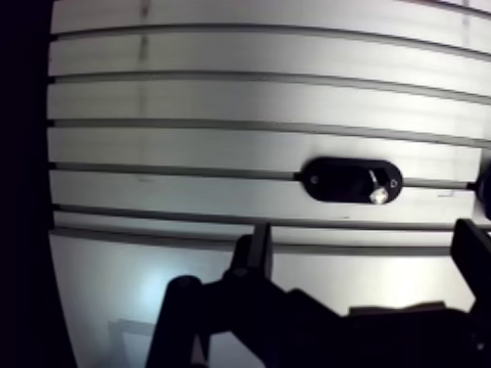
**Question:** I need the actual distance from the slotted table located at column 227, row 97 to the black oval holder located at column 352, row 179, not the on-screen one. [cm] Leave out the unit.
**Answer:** 14.9

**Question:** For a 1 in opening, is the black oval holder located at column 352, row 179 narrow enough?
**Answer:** no

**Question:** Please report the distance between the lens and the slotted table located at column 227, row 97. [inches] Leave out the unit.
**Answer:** 14.4

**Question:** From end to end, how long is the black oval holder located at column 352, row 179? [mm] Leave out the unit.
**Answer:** 114

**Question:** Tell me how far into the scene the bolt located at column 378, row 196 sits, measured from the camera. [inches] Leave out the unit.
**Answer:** 14.5

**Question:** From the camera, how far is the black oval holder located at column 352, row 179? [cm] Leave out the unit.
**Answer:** 37.5

